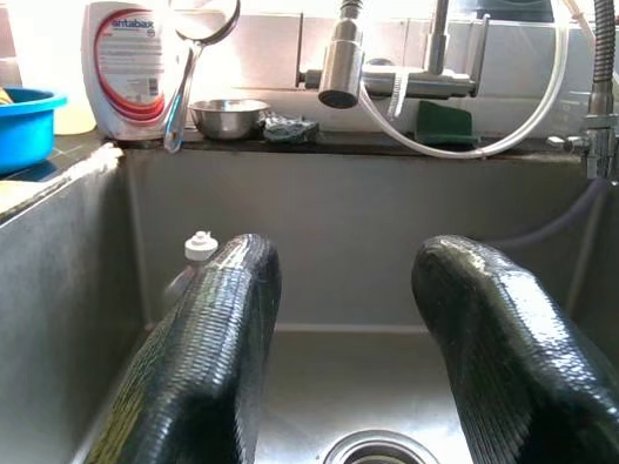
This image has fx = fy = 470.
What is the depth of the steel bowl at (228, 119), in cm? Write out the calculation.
Physical size ≈ 7.4 cm
Edges: (193, 121), (265, 118)
Apparent size = sqrt((265 - 193)^2 + (121 - 118)^2) = 72 px
Depth = focal length * physical size / apparent size = 470 * 7.4 / 72 = 48.3 cm
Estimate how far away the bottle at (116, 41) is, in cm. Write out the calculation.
Physical size ≈ 8.1 cm
Edges: (82, 38), (171, 48)
Apparent size = sqrt((171 - 82)^2 + (48 - 38)^2) = 90 px
Depth = focal length * physical size / apparent size = 470 * 8.1 / 90 = 42.3 cm
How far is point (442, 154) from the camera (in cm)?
47.9
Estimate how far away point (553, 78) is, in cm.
50.7
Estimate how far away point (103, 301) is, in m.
0.44
